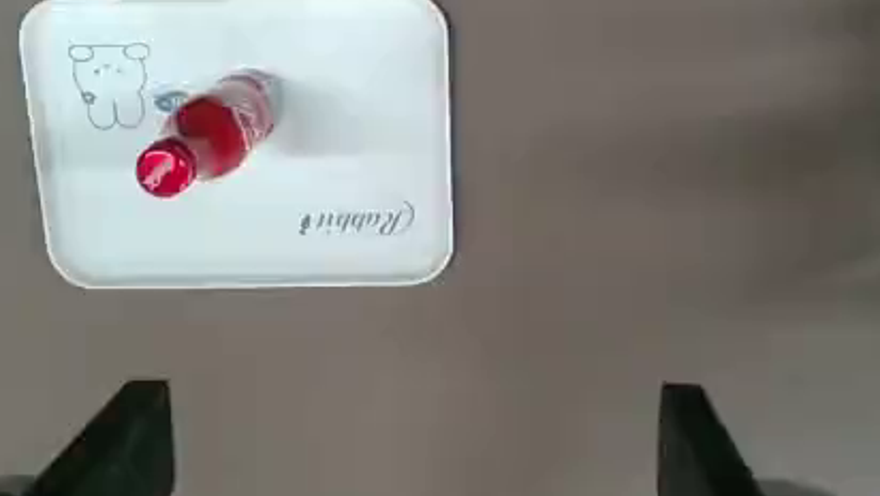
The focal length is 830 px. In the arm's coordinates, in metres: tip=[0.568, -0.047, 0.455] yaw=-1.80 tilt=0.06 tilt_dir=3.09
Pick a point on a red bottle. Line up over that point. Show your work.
Red bottle: at (216, 127)
Spot straight below the gripper: (457, 82)
Error right in the image ≈ -0.138 m
Error up in the image ≈ -0.009 m
Image right, in the arm's axes = (cos(yaw), sin(yaw)) = (cos(-1.80), sin(-1.80)) = (-0.227, -0.974)
Image up, in the arm's axes = (-sin(yaw), cos(yaw)) = (0.974, -0.227)
Move = error right × image right + error up × image up = -0.138 × (-0.227, -0.974) + (-0.009) × (0.974, -0.227) = (0.023, 0.136) m
Goal = tip + move = (0.568, -0.047) + (0.023, 0.136) = (0.591, 0.089) m
Distance to move = √(0.023² + 0.136²) = 0.138 m
Lined up before moving (within 0.02 m)? 0.138 ≥ 0.02, so no
